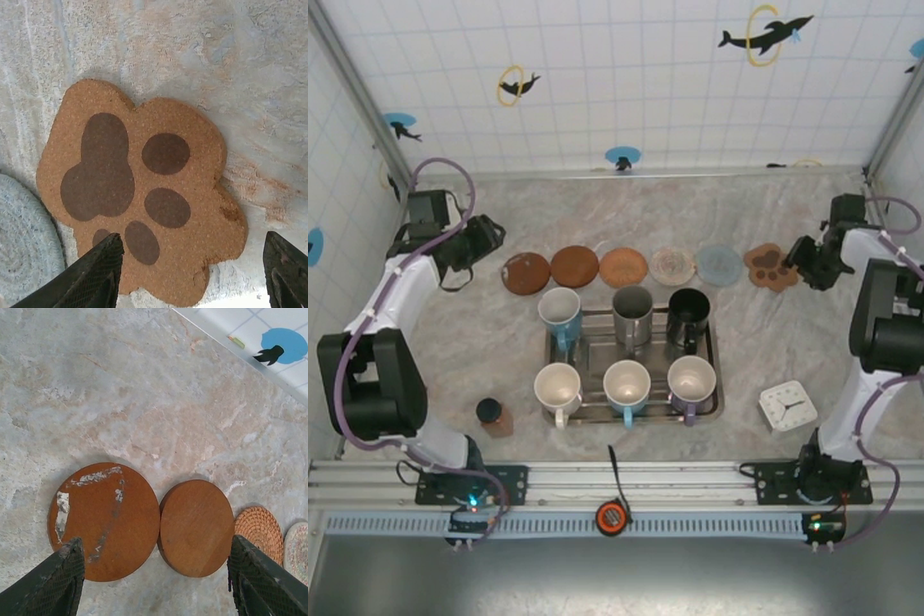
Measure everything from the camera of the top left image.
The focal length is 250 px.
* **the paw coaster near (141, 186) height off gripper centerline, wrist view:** up by 0.4 centimeters
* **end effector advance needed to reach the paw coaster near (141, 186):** 3.5 centimeters
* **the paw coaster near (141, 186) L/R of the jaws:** left
